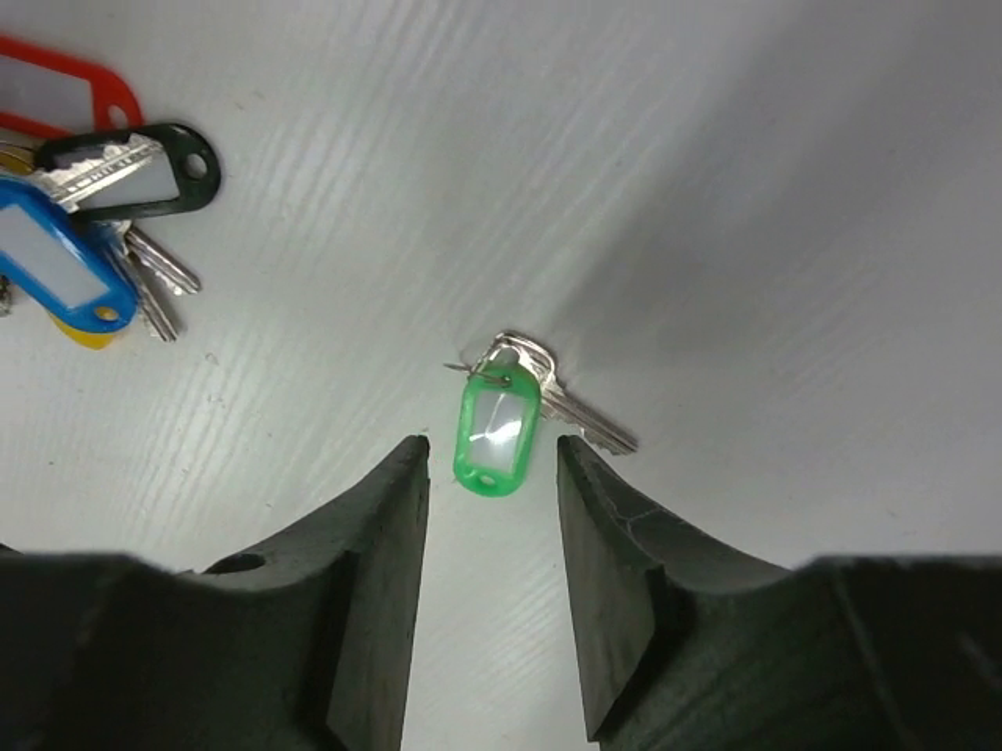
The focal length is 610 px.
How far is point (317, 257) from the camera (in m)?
0.165
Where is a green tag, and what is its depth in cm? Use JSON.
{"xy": [498, 413], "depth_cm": 17.3}
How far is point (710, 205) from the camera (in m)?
0.142
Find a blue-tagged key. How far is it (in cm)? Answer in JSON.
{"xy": [64, 269], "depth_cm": 16.2}
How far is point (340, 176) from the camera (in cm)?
15.2
